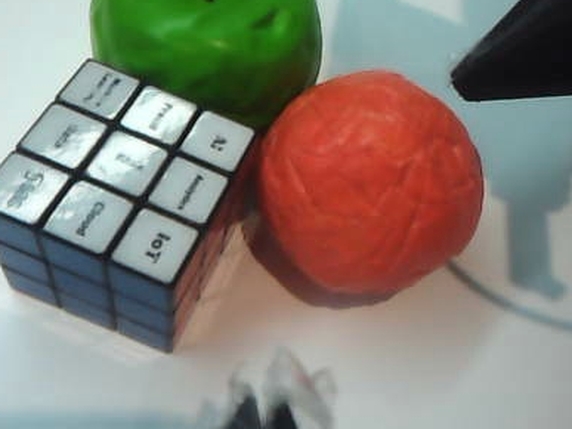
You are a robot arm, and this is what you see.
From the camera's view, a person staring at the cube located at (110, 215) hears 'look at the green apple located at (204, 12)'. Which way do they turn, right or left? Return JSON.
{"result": "right"}
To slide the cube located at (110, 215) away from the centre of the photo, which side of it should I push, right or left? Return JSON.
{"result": "right"}
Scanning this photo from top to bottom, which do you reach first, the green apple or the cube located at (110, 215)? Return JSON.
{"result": "the green apple"}
